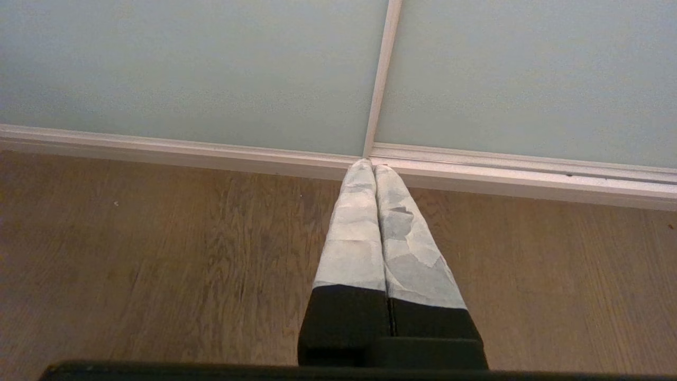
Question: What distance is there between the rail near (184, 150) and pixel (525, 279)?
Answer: Estimated: 30.4 in.

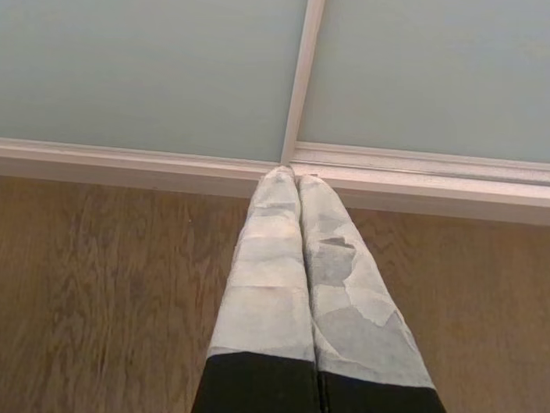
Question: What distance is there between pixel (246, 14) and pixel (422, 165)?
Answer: Estimated: 13.2 in.

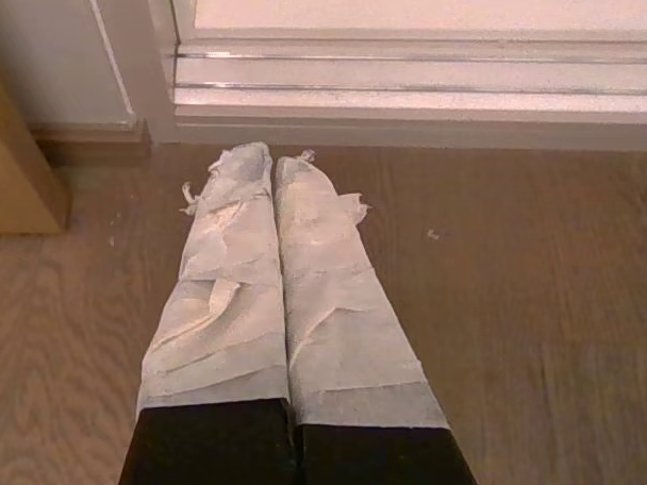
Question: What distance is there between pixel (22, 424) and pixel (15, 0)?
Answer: Estimated: 15.8 in.

